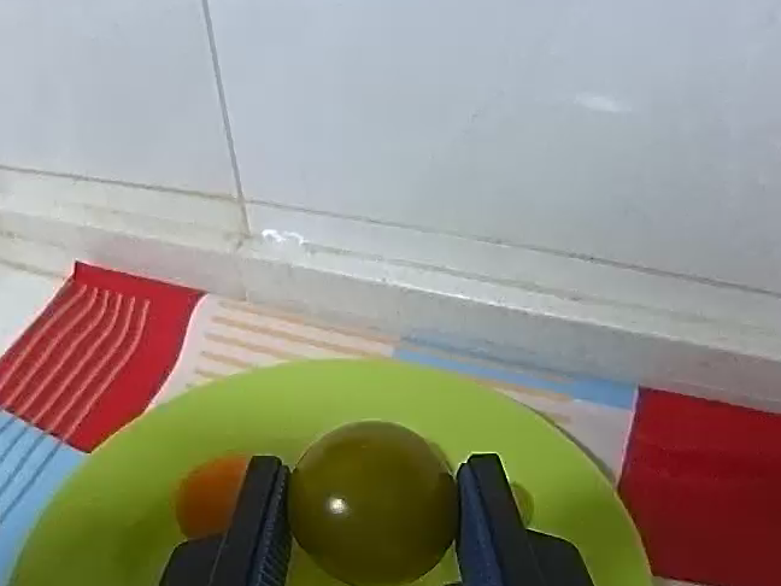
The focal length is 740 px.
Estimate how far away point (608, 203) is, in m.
0.26
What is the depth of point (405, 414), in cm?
28.2
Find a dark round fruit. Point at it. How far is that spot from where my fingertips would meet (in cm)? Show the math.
Where the fingertips would meet: at (378, 481), depth ≈ 12.9 cm
Dark round fruit: at (371, 500), depth ≈ 10.1 cm
Ahead = object depth - fingertip depth = 10.1 - 12.9 = -2.8 cm
Right of the fingertips ≈ -0.1 cm
Down from the fingertips ≈ -0.5 cm
Total distance = sqrt(ahead^2 + right^2 + down^2) = sqrt((-2.8)^2 + (-0.1)^2 + (-0.5)^2) = 2.8 cm
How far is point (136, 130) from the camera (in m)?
0.33
